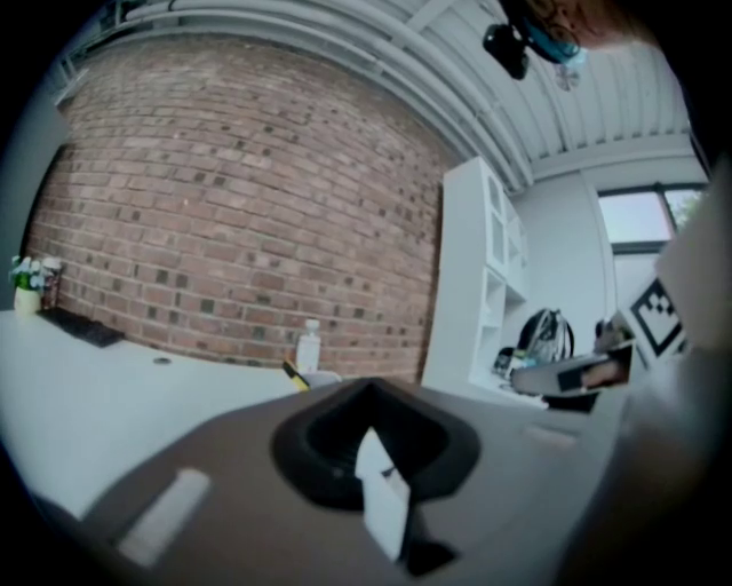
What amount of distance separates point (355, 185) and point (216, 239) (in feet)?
1.86

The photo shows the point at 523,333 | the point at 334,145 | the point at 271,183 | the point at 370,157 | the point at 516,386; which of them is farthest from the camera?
the point at 523,333

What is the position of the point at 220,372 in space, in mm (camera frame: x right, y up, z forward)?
(-418, -225, 377)

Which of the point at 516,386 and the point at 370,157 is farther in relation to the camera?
the point at 370,157

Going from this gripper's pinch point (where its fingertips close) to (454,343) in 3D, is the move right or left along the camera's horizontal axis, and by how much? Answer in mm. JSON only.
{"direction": "right", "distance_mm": 382}

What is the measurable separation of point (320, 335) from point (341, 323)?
0.09m

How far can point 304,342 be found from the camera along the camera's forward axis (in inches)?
19.02

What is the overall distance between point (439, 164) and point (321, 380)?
142.4 cm

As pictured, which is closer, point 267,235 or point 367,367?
point 267,235

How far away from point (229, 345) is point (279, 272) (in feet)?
0.94

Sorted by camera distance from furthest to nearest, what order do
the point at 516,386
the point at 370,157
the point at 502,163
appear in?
1. the point at 502,163
2. the point at 370,157
3. the point at 516,386

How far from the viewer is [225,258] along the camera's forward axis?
444mm

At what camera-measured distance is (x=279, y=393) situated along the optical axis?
38.6cm

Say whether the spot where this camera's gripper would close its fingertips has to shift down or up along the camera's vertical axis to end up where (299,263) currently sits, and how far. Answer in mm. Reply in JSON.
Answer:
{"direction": "up", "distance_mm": 155}

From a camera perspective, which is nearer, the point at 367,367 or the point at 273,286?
the point at 273,286

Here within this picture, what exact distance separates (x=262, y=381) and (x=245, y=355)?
4.99 inches

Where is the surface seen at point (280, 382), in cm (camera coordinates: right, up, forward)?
(-24.8, -25.8, 43.4)

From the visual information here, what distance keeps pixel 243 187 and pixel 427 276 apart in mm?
901

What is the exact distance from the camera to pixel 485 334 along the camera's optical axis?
0.81 meters

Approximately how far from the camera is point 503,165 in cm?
113.2

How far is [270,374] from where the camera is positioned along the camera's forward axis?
1.510 feet

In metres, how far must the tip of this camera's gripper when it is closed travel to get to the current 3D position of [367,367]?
0.66

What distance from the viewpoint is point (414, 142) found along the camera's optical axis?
87.2cm

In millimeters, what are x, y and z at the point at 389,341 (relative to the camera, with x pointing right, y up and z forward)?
(102, -220, 766)

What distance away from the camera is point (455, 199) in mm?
824

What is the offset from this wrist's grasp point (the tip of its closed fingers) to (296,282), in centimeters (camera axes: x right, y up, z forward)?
(-24.7, 9.2, 45.3)

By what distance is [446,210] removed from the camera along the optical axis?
0.87 meters
